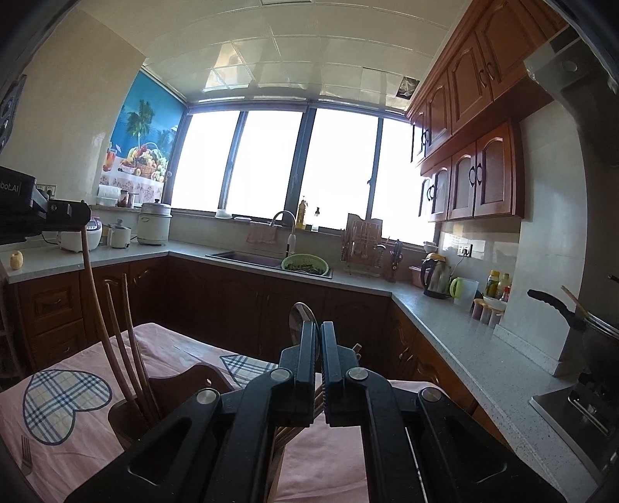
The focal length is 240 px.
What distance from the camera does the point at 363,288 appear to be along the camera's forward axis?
1.300 metres

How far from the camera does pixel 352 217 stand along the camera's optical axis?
5.771 feet

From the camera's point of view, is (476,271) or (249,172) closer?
(476,271)

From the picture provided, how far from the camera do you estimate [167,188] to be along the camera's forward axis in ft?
6.726

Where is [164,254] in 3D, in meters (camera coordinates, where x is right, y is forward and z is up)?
(-0.985, 1.349, 0.071)

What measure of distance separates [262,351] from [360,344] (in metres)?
0.608

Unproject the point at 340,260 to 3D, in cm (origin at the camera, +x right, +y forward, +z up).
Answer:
(20.1, 183.1, 4.1)

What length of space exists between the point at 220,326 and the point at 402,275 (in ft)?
4.369

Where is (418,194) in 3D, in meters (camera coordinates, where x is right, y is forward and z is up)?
(0.871, 1.789, 0.589)

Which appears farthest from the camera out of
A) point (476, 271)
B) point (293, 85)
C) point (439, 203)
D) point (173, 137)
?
point (173, 137)

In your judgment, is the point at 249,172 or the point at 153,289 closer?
the point at 153,289

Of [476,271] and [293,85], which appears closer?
[476,271]

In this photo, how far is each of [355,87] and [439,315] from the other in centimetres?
181.0

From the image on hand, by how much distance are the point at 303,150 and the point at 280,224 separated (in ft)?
2.387

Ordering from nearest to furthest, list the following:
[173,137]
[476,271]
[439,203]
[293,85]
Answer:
[476,271]
[439,203]
[293,85]
[173,137]

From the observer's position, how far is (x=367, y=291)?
4.250 ft

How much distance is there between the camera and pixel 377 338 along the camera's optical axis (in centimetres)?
131.1

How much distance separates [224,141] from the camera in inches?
79.50

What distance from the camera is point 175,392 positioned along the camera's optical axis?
16.6 cm

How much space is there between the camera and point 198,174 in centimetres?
208.0

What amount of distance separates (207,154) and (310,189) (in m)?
1.146

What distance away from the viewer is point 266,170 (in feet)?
6.679

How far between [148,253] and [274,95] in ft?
5.982
